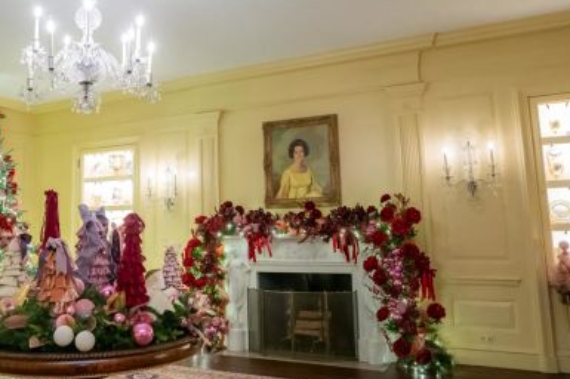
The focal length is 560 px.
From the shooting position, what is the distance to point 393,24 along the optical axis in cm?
499

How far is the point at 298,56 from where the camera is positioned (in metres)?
5.72

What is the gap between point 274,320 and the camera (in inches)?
220

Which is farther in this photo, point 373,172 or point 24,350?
point 373,172

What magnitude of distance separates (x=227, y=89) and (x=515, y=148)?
9.59 feet

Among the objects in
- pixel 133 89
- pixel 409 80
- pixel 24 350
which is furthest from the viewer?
pixel 409 80

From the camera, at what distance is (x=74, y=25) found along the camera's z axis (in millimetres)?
4498

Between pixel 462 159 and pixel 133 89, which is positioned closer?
pixel 133 89

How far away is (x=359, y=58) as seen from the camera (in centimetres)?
562

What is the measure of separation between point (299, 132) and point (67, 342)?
394 centimetres

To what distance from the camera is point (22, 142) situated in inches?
278

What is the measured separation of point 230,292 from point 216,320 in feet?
1.15

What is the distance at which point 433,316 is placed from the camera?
190 inches

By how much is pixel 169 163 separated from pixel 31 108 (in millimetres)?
2325

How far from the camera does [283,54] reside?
562 cm

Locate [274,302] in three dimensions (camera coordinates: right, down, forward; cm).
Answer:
(-12, 110, 560)

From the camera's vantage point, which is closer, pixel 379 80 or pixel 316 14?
pixel 316 14

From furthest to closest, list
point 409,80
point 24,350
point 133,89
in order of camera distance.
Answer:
point 409,80, point 133,89, point 24,350

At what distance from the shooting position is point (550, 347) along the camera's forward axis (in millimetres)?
4989

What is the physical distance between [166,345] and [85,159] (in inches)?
203

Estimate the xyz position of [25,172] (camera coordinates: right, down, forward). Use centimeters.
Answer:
(-346, -22, 703)

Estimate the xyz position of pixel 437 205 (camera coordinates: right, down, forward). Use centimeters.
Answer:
(136, 13, 535)

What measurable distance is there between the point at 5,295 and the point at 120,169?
4.47 m
